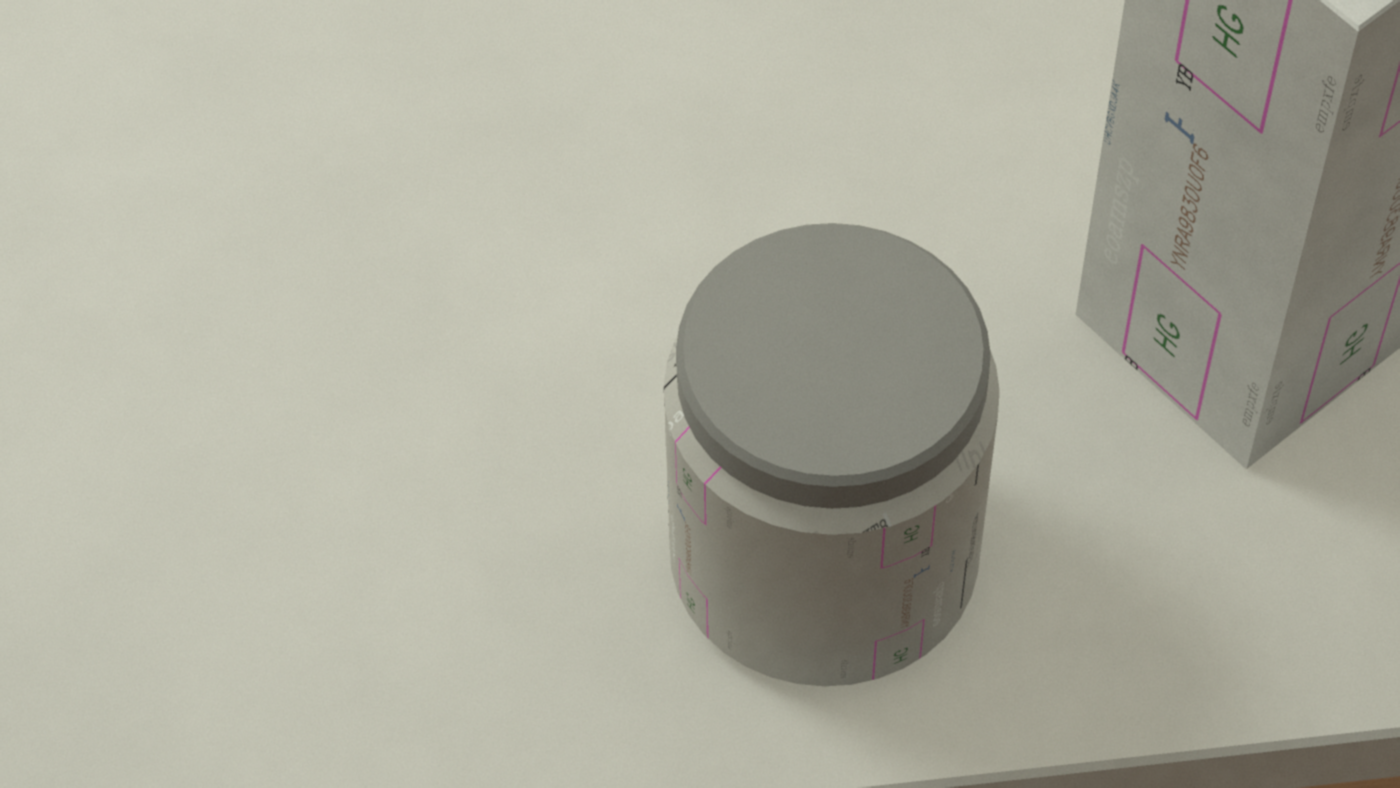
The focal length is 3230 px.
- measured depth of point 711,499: 83.4 centimetres
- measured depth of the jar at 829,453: 81.2 centimetres
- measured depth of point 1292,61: 79.5 centimetres
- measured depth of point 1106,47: 102.1 centimetres
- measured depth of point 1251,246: 86.2 centimetres
